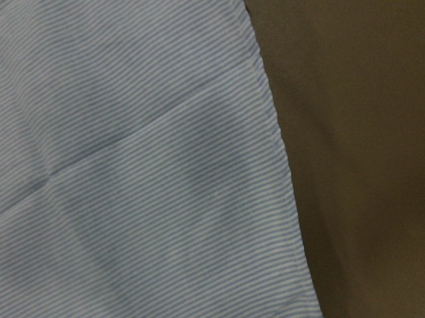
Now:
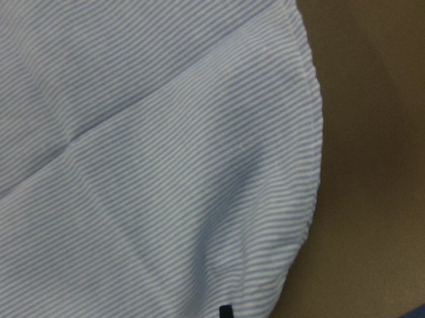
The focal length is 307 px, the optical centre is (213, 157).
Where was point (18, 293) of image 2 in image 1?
out of view
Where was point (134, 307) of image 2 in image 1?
out of view
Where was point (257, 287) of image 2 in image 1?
out of view
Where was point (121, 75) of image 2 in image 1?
[101, 115]
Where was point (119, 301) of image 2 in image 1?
out of view
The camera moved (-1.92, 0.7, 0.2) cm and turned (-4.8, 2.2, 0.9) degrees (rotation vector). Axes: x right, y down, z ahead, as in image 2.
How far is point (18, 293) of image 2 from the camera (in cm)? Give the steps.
Same point in image 1: out of view, so can't triangulate
Estimated depth: about 16.4 cm
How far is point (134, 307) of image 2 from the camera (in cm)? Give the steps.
Same point in image 1: out of view, so can't triangulate
Estimated depth: about 16.0 cm
